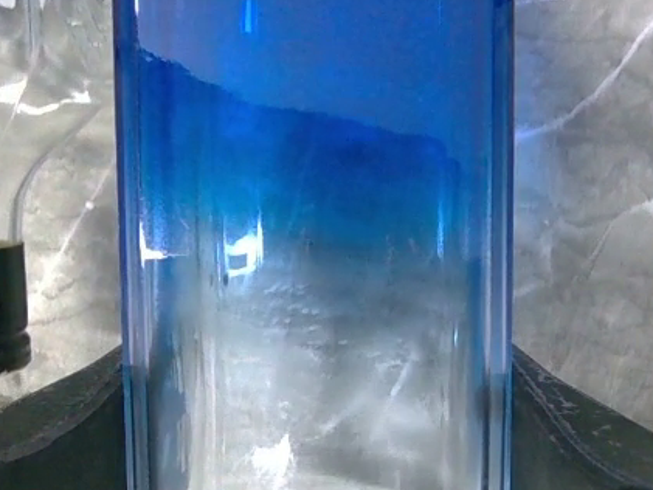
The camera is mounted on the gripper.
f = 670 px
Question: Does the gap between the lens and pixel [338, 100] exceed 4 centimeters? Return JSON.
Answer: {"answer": true}

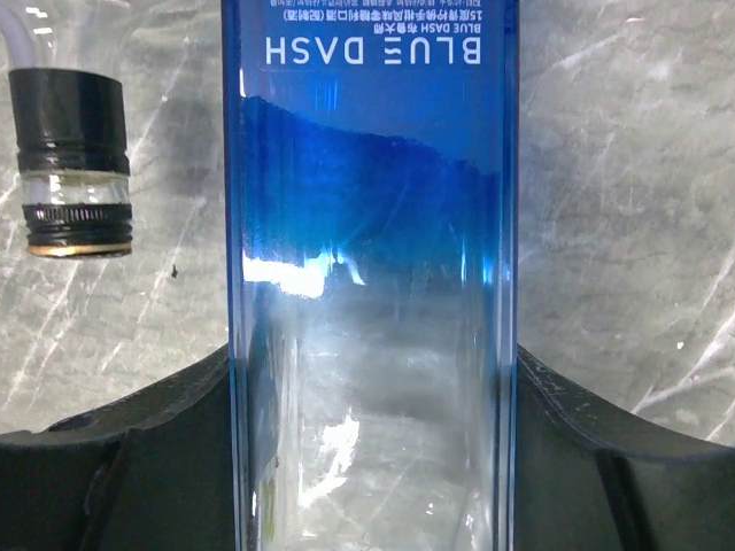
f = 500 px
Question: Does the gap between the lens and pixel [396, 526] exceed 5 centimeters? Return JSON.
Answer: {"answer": true}

